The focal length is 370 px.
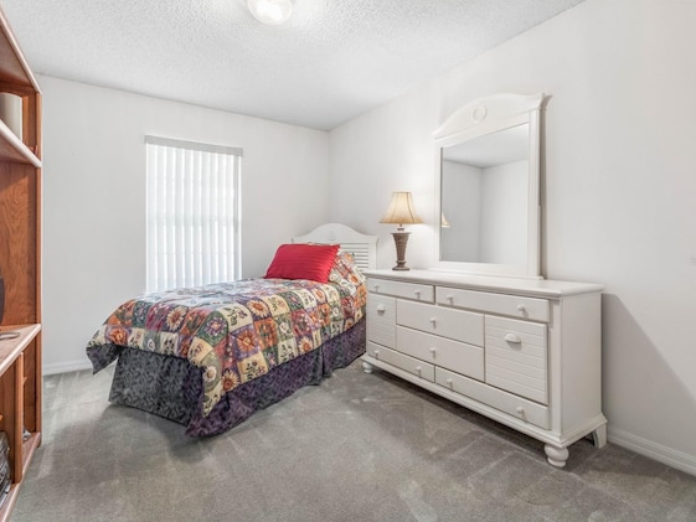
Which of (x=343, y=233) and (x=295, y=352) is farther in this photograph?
(x=343, y=233)

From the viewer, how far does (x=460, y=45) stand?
8.18 feet

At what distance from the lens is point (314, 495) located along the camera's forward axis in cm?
150

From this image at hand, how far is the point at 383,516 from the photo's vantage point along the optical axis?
4.57 ft

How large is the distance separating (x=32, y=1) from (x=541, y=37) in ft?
9.74

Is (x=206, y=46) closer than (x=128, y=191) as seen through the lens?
Yes

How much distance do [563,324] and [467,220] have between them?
1.17 metres

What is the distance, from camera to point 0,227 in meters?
1.70

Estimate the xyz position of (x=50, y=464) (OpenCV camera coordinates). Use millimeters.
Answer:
(-1395, 952, 1670)

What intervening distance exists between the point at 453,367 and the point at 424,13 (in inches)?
82.3

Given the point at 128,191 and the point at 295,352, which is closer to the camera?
the point at 295,352

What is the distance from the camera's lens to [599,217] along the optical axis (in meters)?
2.02

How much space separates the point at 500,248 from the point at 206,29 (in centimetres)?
236

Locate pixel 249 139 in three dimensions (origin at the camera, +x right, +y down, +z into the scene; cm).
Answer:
(-105, -130, 388)

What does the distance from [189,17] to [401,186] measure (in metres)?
2.04

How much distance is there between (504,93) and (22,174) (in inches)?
110

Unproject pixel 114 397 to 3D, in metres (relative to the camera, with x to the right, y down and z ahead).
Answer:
(-1.52, 0.89, 2.33)

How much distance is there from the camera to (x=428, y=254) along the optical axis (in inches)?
123

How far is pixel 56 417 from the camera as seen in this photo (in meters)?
2.13

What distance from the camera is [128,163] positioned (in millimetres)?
3208

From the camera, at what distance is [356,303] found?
3.17 m

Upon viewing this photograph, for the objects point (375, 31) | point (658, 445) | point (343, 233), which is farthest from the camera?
point (343, 233)

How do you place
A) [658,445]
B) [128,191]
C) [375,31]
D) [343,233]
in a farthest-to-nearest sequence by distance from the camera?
[343,233] > [128,191] > [375,31] > [658,445]
